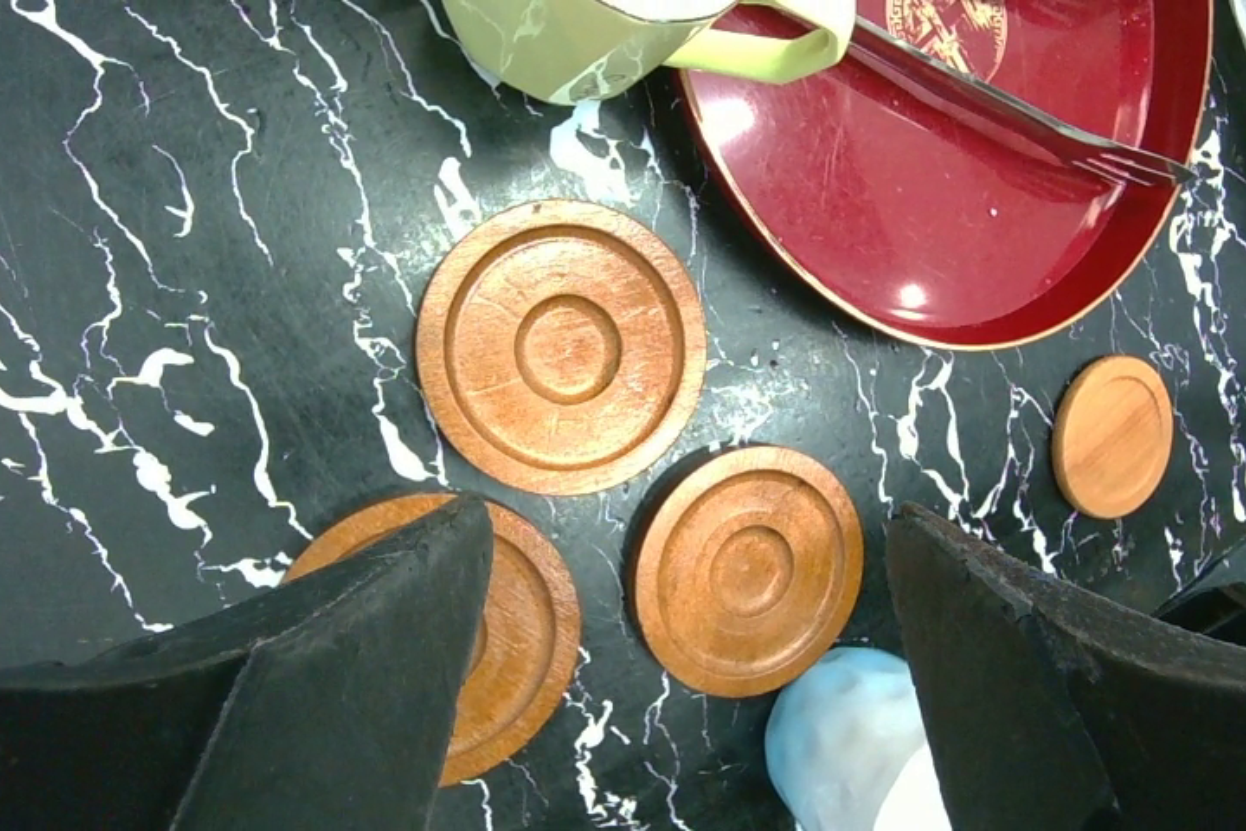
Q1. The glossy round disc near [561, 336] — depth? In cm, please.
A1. 28.1 centimeters

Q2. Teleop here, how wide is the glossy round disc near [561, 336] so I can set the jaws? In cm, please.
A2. 10.6 centimeters

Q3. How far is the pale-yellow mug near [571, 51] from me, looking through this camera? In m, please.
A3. 0.200 meters

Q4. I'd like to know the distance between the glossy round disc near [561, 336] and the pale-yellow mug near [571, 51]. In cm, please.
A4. 10.7 centimeters

